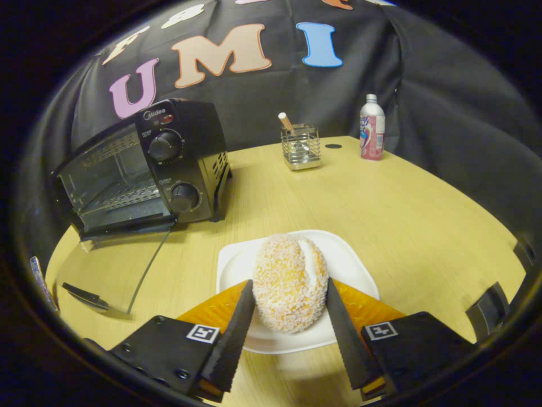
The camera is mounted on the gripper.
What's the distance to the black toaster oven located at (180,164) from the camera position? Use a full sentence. The black toaster oven located at (180,164) sits 0.194 m from the camera.
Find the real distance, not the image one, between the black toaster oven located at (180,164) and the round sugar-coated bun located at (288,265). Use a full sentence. The distance separating the black toaster oven located at (180,164) and the round sugar-coated bun located at (288,265) is roughly 0.172 m.
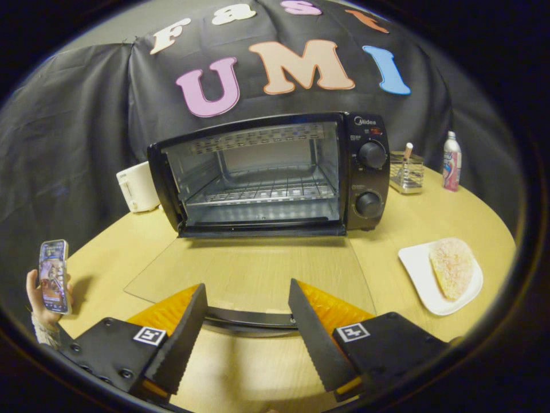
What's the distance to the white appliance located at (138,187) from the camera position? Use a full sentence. The white appliance located at (138,187) sits 0.421 m from the camera.
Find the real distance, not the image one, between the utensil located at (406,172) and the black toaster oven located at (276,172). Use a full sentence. The distance separating the utensil located at (406,172) and the black toaster oven located at (276,172) is roughly 0.323 m.
